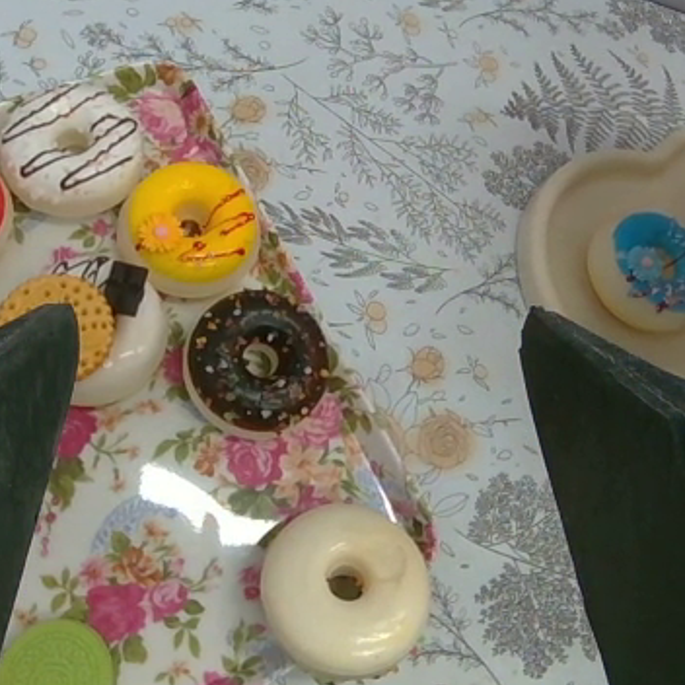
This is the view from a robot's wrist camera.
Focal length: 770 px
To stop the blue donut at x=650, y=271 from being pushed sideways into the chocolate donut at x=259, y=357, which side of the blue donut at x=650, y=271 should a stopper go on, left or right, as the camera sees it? left
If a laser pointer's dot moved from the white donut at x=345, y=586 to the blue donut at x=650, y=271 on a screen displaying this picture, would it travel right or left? right
